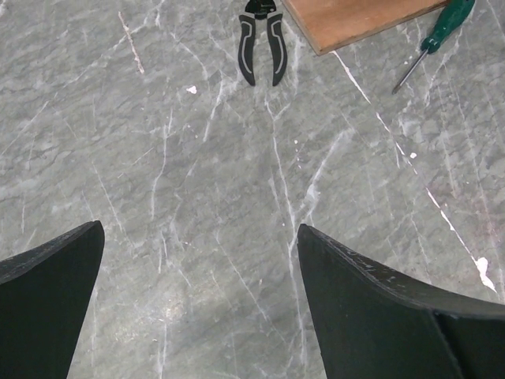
Operator: Check the distance from my fingertips to the wooden board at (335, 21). [millimetres] A rough figure will do. Leave out the unit.
Robot: 381
Operator: Check the distance from my fingertips to the green-handled screwdriver. [millimetres] A rough figure will do. Leave out the unit.
Robot: 436
